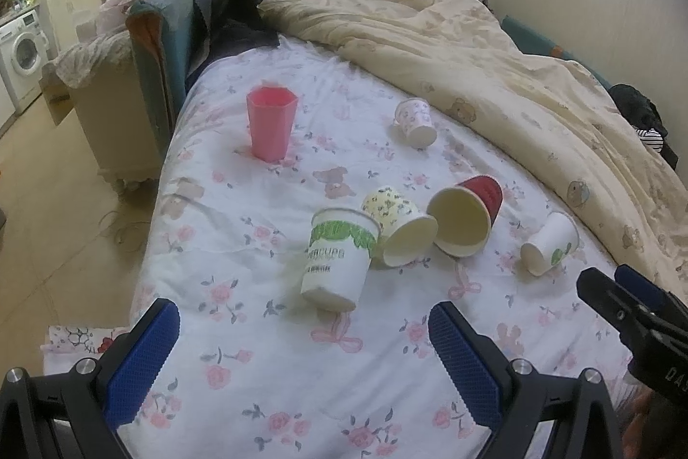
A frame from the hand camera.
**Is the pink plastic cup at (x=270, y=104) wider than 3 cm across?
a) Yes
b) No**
a

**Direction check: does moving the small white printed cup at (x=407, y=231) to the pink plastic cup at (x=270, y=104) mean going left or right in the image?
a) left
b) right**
a

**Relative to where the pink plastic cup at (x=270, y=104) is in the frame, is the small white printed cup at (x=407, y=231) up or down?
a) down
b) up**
a

